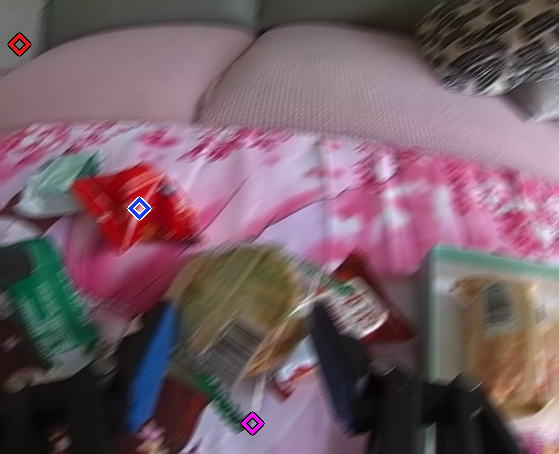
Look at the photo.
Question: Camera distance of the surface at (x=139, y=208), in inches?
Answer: 6.5 inches

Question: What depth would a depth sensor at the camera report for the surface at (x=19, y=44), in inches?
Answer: 25.0 inches

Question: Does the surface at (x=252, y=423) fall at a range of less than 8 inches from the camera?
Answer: yes

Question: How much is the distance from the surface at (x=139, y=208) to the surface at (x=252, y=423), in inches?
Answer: 5.3 inches

